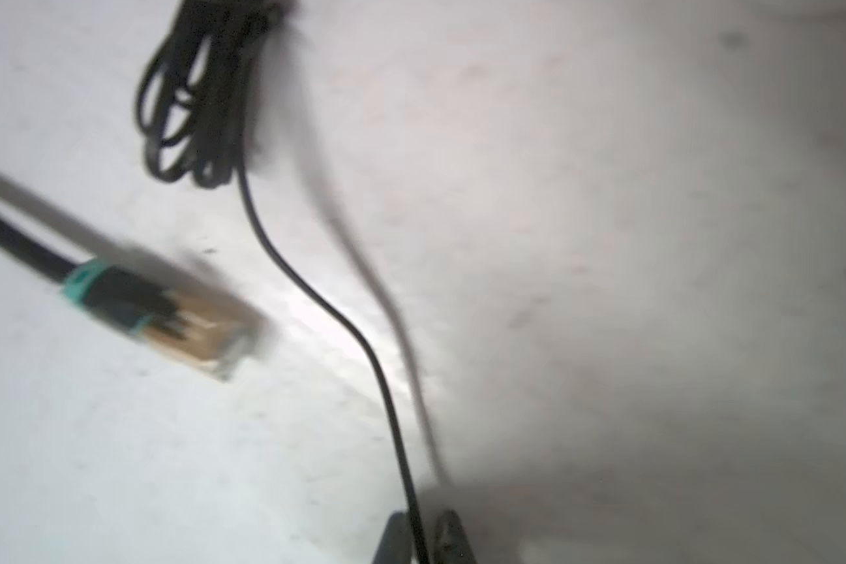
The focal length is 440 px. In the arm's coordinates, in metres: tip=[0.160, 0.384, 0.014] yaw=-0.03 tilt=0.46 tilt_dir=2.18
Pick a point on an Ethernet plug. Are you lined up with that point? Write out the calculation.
Ethernet plug: at (179, 318)
Where the gripper would land: (424, 522)
Error right in the image ~ -0.053 m
Error up in the image ~ 0.042 m
Image right, in the arm's axes = (cos(yaw), sin(yaw)) = (cos(-0.03), sin(-0.03)) = (1.000, -0.030)
Image up, in the arm's axes = (-sin(yaw), cos(yaw)) = (0.030, 1.000)
Move = error right * image right + error up * image up = -0.053 * (1.000, -0.030) + 0.042 * (0.030, 1.000) = (-0.052, 0.044) m
Goal = tip + move = (0.160, 0.384) + (-0.052, 0.044) = (0.108, 0.428) m
Distance to move = sqrt((-0.052)**2 + 0.044**2) = 0.068 m
Lined up (within 0.02 m)? 0.068 >= 0.02, so no
